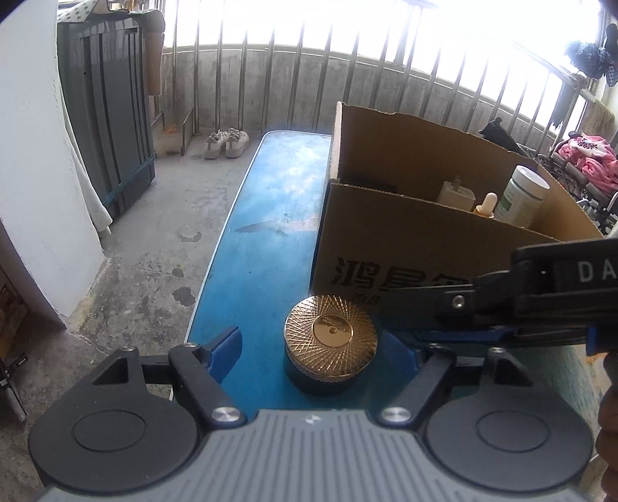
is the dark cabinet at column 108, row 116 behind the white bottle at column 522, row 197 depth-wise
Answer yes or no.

Yes

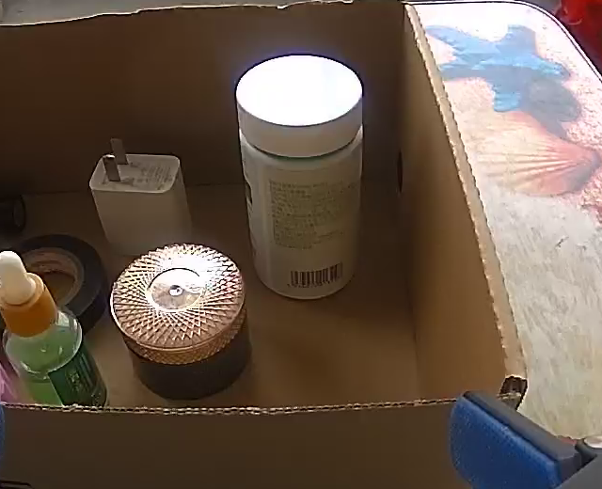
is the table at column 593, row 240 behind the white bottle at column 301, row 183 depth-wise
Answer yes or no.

Yes

